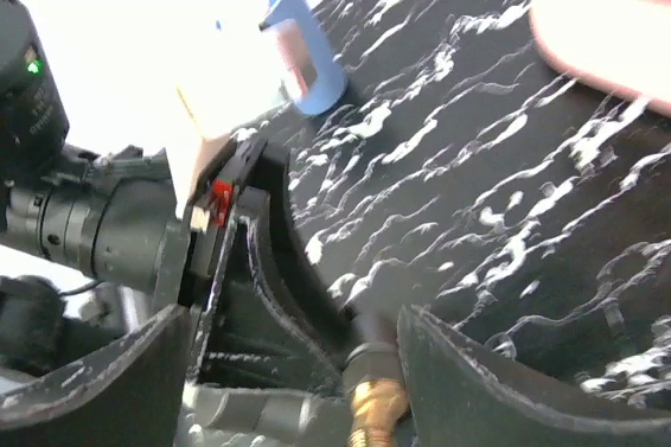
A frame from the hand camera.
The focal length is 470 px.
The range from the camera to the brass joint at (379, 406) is 20 cm.
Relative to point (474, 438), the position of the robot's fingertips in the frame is higher.
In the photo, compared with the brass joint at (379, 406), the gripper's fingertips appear higher.
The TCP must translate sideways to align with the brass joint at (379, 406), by 4 cm to the right.
